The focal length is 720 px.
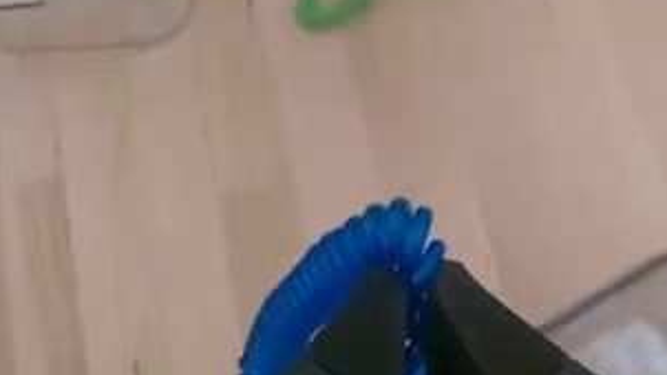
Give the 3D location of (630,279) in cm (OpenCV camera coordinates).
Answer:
(14.5, 4.5, 34.6)

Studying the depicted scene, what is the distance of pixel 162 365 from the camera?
397 millimetres

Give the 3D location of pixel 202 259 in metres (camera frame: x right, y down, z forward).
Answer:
(-0.073, 0.040, 0.405)

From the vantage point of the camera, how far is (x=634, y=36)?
14.67 inches

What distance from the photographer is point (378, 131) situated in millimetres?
397

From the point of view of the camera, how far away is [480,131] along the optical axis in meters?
0.382

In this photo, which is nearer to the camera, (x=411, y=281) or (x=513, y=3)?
(x=411, y=281)

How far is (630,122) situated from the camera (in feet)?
1.192

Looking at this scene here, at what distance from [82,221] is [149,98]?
84mm

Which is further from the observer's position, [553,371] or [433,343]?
[433,343]

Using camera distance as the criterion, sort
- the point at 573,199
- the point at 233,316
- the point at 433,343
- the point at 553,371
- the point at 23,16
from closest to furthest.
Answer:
1. the point at 553,371
2. the point at 433,343
3. the point at 573,199
4. the point at 233,316
5. the point at 23,16

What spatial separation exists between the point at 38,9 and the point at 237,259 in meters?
0.187

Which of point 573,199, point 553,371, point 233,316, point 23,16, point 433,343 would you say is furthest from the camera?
point 23,16

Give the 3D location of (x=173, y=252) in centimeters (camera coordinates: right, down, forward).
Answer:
(-9.1, 3.7, 41.1)

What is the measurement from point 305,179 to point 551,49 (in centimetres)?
15.0

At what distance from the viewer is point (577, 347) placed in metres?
0.345

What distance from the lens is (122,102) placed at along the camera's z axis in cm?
44.3

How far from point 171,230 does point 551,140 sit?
217 mm

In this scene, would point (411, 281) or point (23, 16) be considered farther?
point (23, 16)

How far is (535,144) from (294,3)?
0.165m

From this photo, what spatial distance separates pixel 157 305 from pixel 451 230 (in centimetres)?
16.9

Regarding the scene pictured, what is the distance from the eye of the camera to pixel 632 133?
36.2cm

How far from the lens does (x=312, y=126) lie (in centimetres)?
40.7
